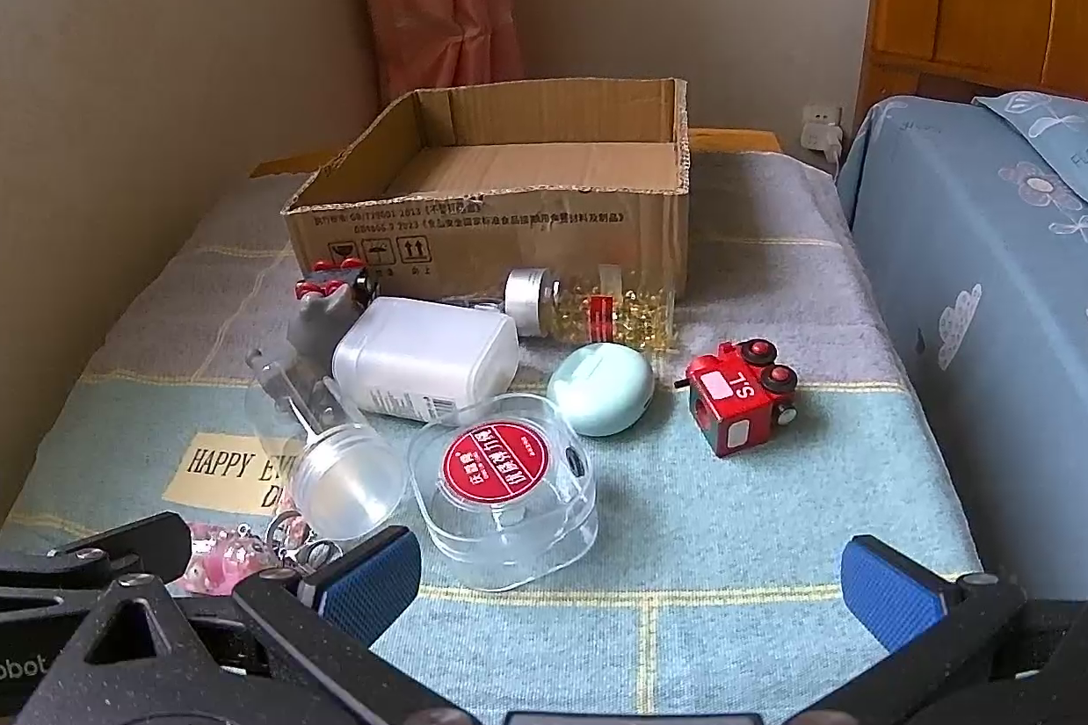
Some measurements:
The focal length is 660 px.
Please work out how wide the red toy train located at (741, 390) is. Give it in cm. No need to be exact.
Around 5 centimeters, I'd say.
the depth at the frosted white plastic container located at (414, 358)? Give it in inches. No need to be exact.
12 inches or so.
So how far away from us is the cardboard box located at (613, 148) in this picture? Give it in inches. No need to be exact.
That's 22 inches.
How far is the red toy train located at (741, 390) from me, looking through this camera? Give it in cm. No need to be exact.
I'd estimate 31 centimeters.
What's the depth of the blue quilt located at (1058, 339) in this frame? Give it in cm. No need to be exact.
Its depth is about 57 centimeters.
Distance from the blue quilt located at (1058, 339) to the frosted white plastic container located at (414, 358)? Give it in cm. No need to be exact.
60 centimeters or so.
